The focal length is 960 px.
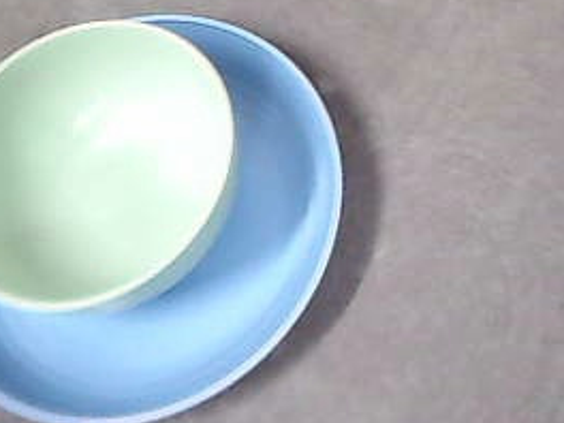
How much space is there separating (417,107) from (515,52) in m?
0.049

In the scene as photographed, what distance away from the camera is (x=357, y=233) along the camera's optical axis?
0.414m

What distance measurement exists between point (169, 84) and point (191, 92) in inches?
0.54

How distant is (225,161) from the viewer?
1.265ft

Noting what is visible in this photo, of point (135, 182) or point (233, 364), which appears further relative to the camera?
point (135, 182)

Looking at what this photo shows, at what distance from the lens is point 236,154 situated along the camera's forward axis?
0.385m

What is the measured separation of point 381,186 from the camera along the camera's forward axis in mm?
419

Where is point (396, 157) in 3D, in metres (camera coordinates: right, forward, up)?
(0.050, 0.423, 0.024)

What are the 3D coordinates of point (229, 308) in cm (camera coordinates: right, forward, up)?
(-2.2, 40.8, -4.1)

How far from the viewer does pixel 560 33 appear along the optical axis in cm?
42.7

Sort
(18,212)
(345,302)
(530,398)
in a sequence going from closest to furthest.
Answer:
(530,398) < (345,302) < (18,212)

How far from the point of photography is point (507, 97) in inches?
16.60

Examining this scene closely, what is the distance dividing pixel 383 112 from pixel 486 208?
0.065 metres

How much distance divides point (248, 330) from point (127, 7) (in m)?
0.193

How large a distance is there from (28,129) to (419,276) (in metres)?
0.189

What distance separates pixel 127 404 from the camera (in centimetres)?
39.3

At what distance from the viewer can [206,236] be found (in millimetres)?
380

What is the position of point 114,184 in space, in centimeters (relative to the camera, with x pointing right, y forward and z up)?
(-7.7, 44.1, 1.2)

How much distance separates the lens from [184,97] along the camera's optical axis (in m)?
0.420

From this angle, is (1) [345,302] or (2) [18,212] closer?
(1) [345,302]

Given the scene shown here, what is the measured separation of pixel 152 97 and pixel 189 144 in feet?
0.095

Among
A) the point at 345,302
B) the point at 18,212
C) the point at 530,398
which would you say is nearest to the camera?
the point at 530,398
